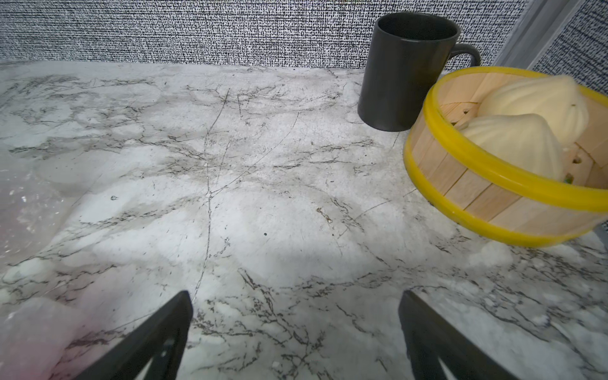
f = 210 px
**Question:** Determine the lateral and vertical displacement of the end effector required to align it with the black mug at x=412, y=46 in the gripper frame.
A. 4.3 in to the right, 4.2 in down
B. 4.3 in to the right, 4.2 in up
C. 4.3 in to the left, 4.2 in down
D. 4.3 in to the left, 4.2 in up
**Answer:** B

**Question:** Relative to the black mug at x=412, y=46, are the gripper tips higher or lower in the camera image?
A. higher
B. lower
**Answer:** B

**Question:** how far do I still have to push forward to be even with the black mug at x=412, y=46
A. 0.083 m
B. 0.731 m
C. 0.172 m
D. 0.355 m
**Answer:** C

